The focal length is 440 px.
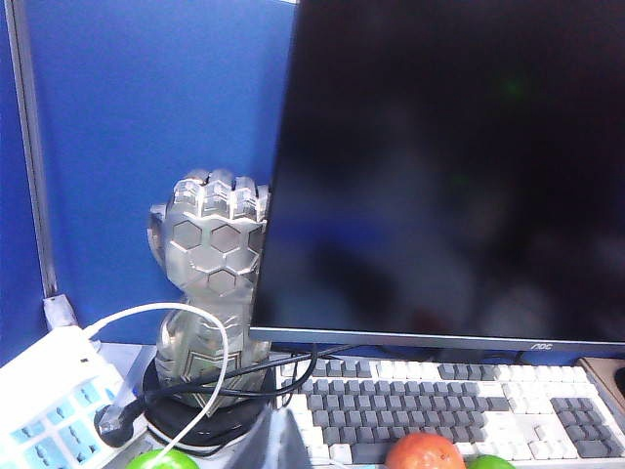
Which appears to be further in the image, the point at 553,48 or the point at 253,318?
the point at 253,318

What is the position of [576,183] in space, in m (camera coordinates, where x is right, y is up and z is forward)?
(0.215, 0.044, 0.374)

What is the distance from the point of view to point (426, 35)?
1.002ft

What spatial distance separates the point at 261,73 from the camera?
0.448 metres

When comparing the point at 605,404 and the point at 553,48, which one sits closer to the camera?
the point at 553,48

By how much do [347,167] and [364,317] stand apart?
15.4 centimetres

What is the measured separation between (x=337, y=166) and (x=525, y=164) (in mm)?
154

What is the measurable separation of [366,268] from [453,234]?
0.268 ft

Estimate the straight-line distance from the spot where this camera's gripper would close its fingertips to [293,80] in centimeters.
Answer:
26.3

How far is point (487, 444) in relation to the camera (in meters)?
0.515

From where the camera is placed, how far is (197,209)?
1.361 ft

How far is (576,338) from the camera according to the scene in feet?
1.563

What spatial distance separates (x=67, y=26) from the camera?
410 mm

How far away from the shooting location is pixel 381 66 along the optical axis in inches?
12.30

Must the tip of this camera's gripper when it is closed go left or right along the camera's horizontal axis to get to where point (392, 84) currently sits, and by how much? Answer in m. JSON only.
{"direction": "right", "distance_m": 0.060}

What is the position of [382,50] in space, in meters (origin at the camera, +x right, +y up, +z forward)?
(0.042, 0.128, 0.307)

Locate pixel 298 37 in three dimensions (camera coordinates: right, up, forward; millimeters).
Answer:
(-15, 133, 298)

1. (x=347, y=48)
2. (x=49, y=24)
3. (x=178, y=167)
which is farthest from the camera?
(x=178, y=167)

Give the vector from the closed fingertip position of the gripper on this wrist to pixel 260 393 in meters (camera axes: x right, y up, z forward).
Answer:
(-0.059, -0.140, 0.407)

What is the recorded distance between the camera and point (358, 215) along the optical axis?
370mm

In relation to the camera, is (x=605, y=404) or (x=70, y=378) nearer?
(x=70, y=378)

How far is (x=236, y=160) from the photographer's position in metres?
0.490

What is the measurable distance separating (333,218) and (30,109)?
324mm

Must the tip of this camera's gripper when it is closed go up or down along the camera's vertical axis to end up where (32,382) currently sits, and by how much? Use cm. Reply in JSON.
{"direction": "down", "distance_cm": 6.7}

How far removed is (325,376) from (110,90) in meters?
0.400

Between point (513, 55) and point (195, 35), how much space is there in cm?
28.4

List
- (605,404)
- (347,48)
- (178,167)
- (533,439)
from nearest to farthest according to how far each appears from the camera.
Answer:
(347,48) → (178,167) → (533,439) → (605,404)
